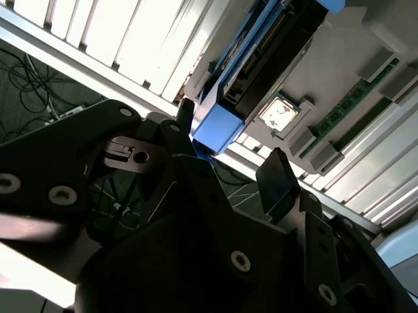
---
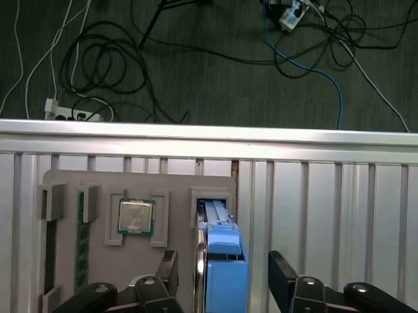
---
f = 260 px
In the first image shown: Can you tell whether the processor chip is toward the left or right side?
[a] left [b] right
[b]
